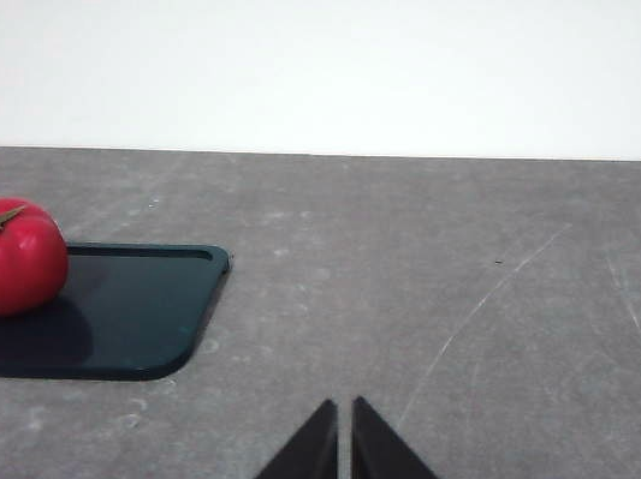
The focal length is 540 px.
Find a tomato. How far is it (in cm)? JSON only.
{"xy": [7, 251], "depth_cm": 33.5}
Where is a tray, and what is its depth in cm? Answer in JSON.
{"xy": [130, 312], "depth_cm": 37.3}
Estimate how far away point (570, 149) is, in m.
0.693
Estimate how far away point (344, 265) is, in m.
0.446
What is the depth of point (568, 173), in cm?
66.0
